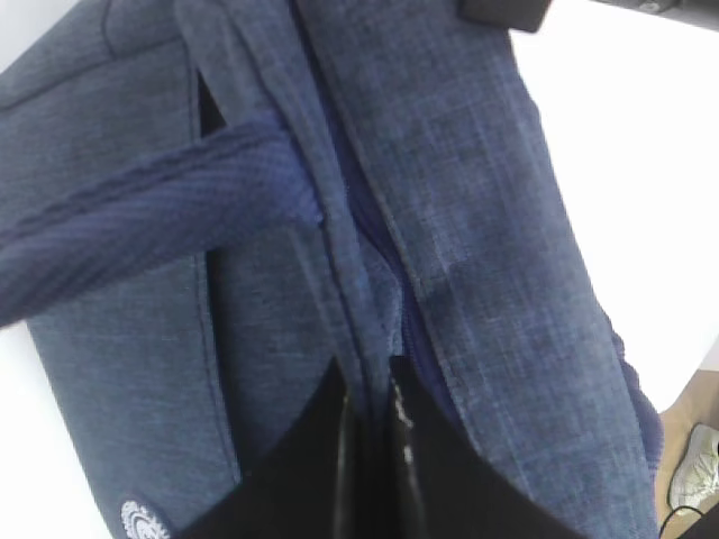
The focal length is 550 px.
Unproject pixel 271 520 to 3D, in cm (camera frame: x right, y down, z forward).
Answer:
(-1.0, 3.1, 6.3)

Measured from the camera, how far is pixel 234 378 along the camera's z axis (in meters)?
0.134

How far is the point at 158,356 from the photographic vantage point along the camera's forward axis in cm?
14.1

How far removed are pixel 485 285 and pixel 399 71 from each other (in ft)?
0.178

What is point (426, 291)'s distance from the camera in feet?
0.428

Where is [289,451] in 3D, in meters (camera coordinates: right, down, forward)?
(-0.010, 0.029, 0.080)

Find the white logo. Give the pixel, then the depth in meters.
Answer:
(144, 518), 0.155 meters

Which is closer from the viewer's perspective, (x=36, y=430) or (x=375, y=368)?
(x=375, y=368)

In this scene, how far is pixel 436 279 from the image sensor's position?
0.130 m

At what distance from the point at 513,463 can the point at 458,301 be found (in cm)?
4.1

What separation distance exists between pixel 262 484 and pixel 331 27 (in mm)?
96

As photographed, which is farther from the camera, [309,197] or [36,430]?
[36,430]

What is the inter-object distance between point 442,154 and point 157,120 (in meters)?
0.067

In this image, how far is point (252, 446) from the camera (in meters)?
0.134

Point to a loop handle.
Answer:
(146,225)

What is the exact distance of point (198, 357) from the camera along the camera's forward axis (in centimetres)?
13.6

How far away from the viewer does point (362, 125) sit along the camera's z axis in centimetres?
12.6

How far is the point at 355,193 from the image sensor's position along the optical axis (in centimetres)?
12.6
